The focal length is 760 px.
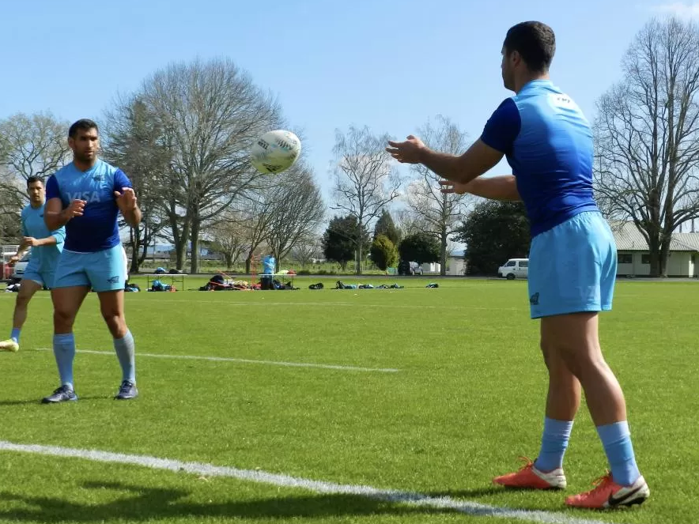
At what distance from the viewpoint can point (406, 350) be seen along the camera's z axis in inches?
372

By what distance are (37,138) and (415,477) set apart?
6534 cm

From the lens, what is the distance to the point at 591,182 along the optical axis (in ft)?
11.5

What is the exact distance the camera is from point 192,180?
5471cm

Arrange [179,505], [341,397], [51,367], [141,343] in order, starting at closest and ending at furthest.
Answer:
1. [179,505]
2. [341,397]
3. [51,367]
4. [141,343]

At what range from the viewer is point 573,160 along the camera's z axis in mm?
3480

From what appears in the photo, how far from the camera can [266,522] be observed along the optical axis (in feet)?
10.2

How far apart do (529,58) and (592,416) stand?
167 cm

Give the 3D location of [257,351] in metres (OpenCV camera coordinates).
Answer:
(-1.13, 1.10, 9.34)

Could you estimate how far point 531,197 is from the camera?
3522 millimetres

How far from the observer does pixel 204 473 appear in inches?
152

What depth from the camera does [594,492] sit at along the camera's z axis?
3345mm

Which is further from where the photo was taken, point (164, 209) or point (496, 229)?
point (496, 229)

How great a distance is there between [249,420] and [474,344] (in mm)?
5567

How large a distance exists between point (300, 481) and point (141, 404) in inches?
96.3

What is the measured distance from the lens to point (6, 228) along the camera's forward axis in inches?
2917

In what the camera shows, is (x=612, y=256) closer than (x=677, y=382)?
Yes

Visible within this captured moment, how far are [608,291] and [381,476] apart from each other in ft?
4.68

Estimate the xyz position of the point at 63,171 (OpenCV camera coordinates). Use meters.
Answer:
(-2.29, -0.72, 6.06)

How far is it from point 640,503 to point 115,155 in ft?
180

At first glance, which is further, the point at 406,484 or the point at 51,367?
the point at 51,367

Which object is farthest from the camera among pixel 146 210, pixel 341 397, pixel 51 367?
pixel 146 210

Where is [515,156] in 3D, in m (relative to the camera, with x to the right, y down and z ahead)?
(0.75, -0.48, 3.46)
